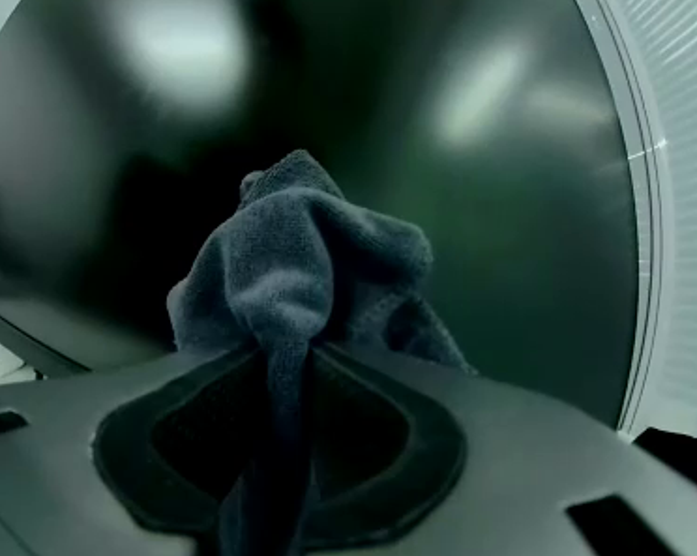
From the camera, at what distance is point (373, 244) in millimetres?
107

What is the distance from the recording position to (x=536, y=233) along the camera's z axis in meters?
0.156

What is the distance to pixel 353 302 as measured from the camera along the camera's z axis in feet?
0.379

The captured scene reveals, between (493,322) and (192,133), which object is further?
(493,322)

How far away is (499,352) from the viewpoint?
0.518 feet

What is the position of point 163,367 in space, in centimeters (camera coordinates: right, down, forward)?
(-5.0, 2.9, 7.2)

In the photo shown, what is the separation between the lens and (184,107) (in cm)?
12.5

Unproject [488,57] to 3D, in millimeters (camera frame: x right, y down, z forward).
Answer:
(102, -136, 146)

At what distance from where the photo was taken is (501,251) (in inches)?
6.05

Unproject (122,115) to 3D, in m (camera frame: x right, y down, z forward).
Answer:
(-0.140, -0.095, 0.119)

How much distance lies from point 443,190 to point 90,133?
222 mm

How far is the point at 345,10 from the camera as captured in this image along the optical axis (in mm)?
132

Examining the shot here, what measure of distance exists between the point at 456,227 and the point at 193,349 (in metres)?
0.134

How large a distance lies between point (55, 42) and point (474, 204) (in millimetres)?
354

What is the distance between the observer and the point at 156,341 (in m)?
0.140

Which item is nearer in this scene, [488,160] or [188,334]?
[188,334]

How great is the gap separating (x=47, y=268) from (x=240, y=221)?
0.496ft

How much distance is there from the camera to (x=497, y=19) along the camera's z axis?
0.475 ft

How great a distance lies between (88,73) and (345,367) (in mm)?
247

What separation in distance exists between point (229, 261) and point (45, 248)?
0.485ft
